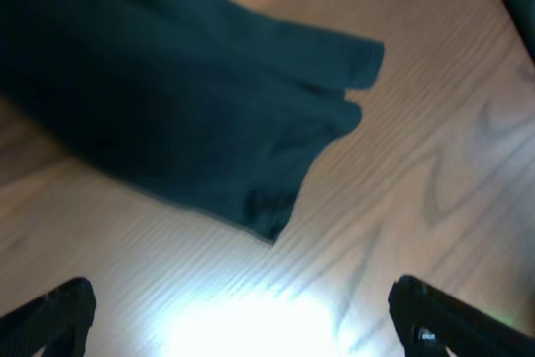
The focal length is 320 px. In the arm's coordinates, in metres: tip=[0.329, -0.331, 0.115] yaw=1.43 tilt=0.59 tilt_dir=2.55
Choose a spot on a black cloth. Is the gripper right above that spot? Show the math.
Black cloth: pixel (185, 89)
Where the gripper would land: (190, 242)
Gap right in the picture ≈ -0.005 m
Gap up in the picture ≈ 0.100 m
Picture right, in the arm's axes = (cos(yaw), sin(yaw)) = (cos(1.43), sin(1.43)) = (0.140, 0.990)
Picture up, in the arm's axes = (-sin(yaw), cos(yaw)) = (-0.990, 0.140)
Move = gap right * picture right + gap up * picture up = -0.005 * (0.140, 0.990) + 0.100 * (-0.990, 0.140) = (-0.100, 0.009) m
Goal = tip + move = (0.329, -0.331) + (-0.100, 0.009) = (0.229, -0.322) m
Distance to move = sqrt((-0.100)^2 + 0.009^2) = 0.100 m
Lined up (within 0.02 m)? 0.100 >= 0.02, so no
